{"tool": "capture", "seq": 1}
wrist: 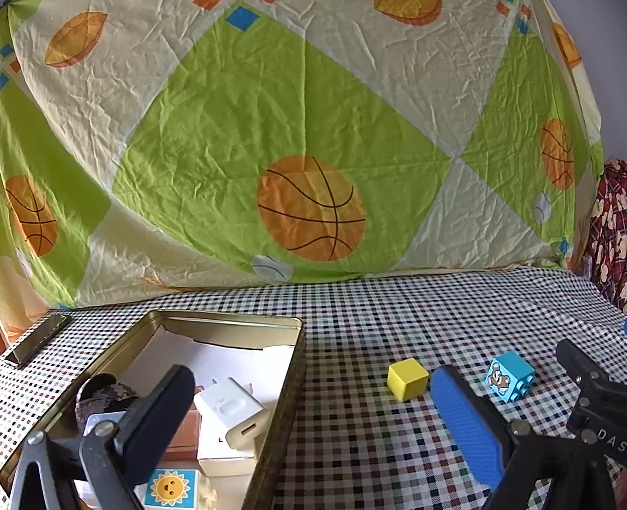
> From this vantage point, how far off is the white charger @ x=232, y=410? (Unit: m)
0.164 meters
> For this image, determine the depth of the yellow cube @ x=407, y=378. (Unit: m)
0.224 meters
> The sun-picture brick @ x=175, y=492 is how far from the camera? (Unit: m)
0.110 meters
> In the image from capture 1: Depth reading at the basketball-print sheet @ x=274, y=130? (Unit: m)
0.362 meters
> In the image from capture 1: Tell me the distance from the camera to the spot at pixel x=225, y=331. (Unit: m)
0.302 meters
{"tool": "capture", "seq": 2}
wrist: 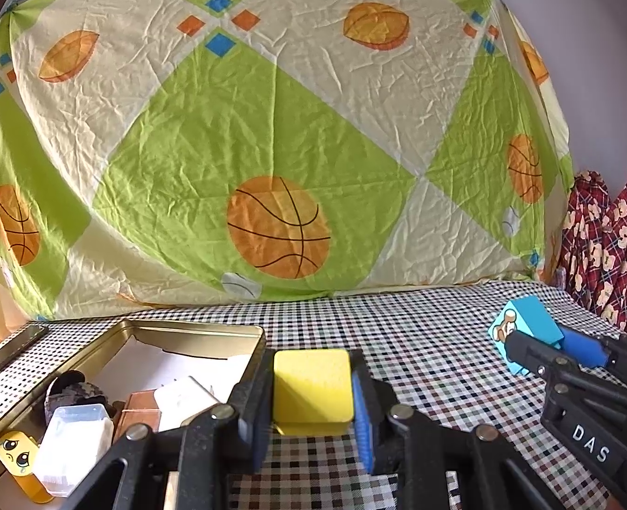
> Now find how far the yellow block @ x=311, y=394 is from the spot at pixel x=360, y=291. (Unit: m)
0.401 meters
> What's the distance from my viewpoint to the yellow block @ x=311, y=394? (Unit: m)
0.092 meters
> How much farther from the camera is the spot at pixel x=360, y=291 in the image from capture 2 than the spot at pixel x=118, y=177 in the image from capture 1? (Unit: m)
0.134 meters
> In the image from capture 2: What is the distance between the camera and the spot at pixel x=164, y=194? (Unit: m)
0.376 meters
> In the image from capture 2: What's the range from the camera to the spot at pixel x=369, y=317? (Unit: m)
0.412 meters
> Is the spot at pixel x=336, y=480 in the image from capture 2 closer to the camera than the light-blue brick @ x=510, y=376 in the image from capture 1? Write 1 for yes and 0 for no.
1
